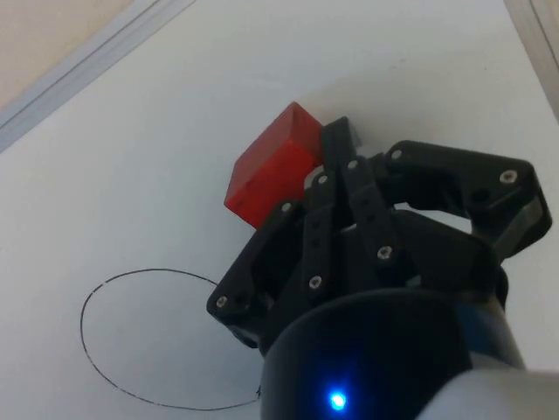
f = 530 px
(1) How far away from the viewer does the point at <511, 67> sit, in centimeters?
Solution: About 26.8 cm from the camera.
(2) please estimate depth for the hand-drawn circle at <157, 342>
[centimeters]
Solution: That's 38.6 cm.
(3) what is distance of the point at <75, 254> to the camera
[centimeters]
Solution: Maybe 34.3 cm.
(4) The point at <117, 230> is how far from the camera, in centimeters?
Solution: 33.2 cm from the camera.
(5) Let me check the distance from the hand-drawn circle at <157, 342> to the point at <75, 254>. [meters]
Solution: It's about 0.090 m.
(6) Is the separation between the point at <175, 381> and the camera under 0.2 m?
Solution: no
